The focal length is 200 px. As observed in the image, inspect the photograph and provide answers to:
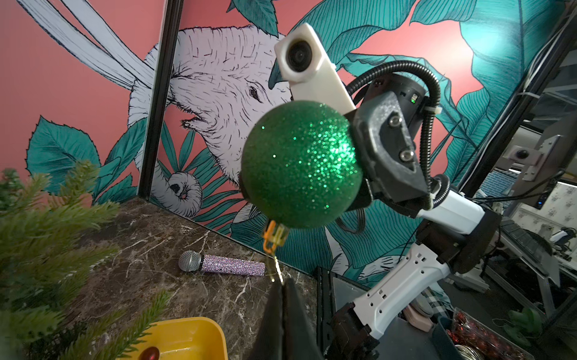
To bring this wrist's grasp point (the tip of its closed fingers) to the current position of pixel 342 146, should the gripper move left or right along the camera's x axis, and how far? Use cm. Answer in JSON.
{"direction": "right", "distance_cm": 2.3}

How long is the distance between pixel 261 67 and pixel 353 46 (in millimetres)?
272

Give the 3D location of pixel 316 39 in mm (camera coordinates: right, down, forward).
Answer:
(23, -91, 145)

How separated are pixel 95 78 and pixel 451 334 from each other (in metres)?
1.19

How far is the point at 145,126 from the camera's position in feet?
2.32

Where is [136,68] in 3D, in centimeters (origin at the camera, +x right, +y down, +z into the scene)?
(-44.0, -29.9, 60.4)

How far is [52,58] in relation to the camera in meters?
0.42

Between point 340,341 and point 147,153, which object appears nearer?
point 340,341

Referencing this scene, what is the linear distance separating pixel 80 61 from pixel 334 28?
63.8 centimetres

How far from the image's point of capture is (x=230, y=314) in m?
0.49

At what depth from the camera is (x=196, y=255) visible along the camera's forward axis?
0.55 metres

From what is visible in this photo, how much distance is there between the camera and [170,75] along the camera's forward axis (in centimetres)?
69.1

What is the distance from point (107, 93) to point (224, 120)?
1.031 feet

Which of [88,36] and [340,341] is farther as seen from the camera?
[88,36]

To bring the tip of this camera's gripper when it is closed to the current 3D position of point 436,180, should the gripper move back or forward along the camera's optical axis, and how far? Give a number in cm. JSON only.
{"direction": "forward", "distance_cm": 18.1}

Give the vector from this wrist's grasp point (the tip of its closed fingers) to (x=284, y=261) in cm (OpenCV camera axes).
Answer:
(0.3, 26.6, 69.0)

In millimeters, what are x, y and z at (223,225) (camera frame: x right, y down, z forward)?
(-236, 188, 794)

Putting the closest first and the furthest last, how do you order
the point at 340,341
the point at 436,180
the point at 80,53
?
1. the point at 436,180
2. the point at 340,341
3. the point at 80,53

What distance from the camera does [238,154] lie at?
28.08 inches

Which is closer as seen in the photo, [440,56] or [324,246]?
[440,56]

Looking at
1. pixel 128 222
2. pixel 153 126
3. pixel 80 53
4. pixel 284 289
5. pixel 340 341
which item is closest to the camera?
pixel 284 289

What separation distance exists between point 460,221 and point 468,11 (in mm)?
509

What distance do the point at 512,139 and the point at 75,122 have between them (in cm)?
113.4

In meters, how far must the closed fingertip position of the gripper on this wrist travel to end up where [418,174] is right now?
0.10

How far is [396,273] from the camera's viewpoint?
0.41m

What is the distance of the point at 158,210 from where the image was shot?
72.0 centimetres

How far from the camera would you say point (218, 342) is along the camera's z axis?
0.38 metres
